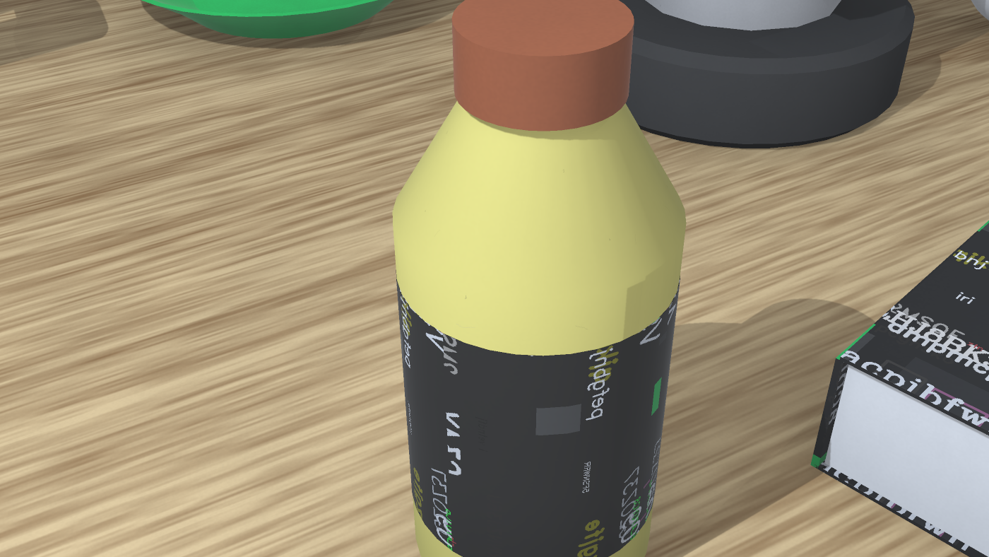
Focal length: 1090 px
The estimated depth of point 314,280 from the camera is 0.33m.
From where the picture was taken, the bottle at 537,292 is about 0.18m away.
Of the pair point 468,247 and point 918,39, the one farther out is point 918,39.
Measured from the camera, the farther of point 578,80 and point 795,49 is point 795,49.
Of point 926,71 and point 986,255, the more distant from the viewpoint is point 926,71.
